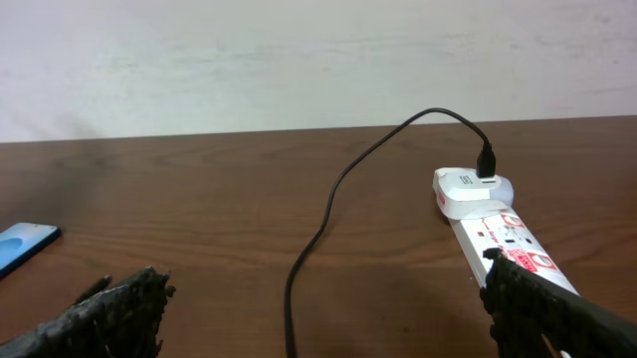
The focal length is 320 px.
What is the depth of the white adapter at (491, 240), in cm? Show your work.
Actual span ≈ 6.4 cm
Opposite edges: (465, 256), (522, 222)
Span in the image = sqrt((522 - 465)^2 + (256 - 222)^2) = 66 px
Distance from the camera = focal length * actual span / span in the image = 320 * 6.4 / 66 = 31.0 cm
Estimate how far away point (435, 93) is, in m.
0.568
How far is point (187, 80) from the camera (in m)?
0.586
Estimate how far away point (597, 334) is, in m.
0.060
